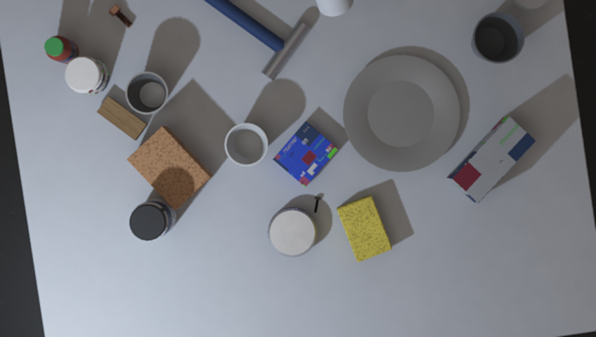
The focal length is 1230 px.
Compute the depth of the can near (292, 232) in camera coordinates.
2.1 m
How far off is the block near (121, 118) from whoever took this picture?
2.1 m
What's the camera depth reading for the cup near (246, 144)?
2.1 m
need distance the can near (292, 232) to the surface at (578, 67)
1.0 m
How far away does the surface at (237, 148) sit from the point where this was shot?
2.1 m
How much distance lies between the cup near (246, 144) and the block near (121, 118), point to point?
0.2 m
